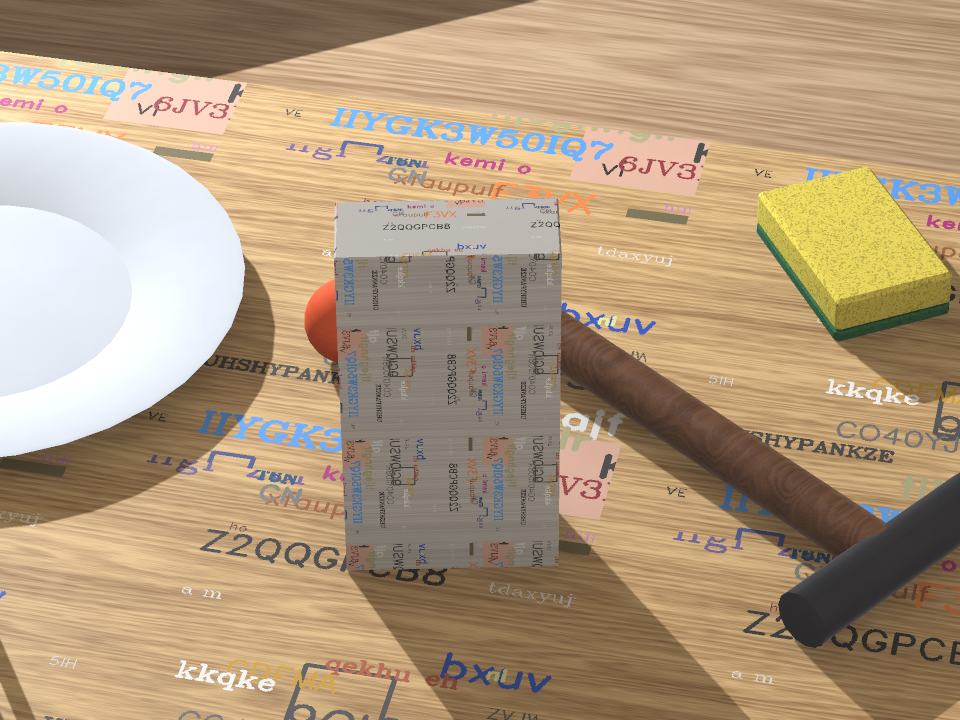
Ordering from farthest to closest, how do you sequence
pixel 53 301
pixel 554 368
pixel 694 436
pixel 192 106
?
1. pixel 192 106
2. pixel 53 301
3. pixel 694 436
4. pixel 554 368

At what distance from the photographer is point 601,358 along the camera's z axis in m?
1.632

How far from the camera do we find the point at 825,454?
5.308ft

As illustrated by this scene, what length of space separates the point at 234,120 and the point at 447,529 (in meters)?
0.350

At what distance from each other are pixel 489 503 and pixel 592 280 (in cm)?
21.0

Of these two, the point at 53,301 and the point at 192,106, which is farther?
the point at 192,106

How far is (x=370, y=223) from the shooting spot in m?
1.467

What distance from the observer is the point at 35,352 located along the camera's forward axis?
1.670 metres

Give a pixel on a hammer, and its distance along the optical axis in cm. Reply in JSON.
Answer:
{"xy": [776, 489], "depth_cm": 156.8}

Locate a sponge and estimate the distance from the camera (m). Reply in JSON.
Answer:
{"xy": [853, 253], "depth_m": 1.690}

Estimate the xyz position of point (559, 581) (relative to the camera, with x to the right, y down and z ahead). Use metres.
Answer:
(0.034, 0.096, 1.555)

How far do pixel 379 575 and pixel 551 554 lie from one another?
0.247ft

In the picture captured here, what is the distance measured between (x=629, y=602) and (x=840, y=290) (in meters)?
0.211

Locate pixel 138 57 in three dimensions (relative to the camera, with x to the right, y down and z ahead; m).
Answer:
(-0.325, -0.288, 3.419)

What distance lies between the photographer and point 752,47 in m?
3.426

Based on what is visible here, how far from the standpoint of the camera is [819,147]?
3.303m

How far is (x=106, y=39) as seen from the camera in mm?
3443

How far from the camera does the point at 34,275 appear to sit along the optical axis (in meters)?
1.714

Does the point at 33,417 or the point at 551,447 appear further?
the point at 33,417
